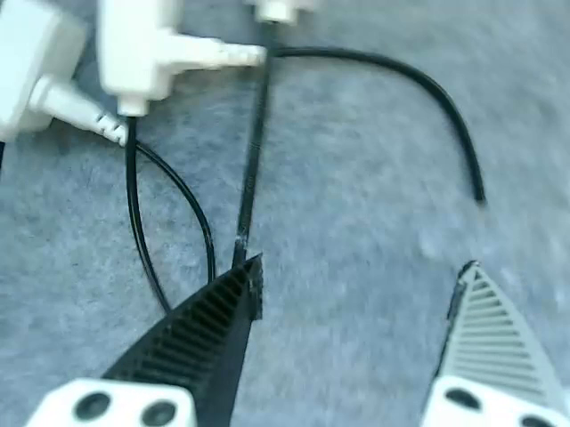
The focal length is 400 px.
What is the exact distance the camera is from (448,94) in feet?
0.532

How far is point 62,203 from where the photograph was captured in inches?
7.44

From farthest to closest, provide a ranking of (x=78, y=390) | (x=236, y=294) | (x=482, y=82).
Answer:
(x=482, y=82)
(x=236, y=294)
(x=78, y=390)

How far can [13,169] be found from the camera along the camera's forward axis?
7.39 inches

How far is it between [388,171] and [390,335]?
0.250 feet

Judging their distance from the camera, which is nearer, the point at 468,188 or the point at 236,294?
the point at 236,294

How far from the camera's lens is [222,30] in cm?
16.7

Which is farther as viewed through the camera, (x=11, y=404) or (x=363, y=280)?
(x=11, y=404)

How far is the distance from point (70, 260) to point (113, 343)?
0.153 ft

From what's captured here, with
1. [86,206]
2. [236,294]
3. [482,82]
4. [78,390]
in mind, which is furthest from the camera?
[86,206]

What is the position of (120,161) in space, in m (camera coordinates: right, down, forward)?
(-0.074, -0.024, 0.183)

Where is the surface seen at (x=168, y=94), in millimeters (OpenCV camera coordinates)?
(-50, -52, 174)

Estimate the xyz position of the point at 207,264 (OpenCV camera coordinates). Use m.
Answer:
(-0.036, 0.024, 0.189)

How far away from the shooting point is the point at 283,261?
0.604 feet

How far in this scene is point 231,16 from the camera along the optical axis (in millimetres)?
166

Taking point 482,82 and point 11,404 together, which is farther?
point 11,404

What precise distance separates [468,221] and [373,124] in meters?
0.058

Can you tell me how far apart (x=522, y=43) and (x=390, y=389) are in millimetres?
160

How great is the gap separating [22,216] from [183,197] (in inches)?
3.11

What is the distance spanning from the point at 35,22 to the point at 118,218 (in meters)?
0.084

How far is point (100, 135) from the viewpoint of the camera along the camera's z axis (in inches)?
7.11

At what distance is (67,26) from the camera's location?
0.511 ft

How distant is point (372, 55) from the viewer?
0.161 metres
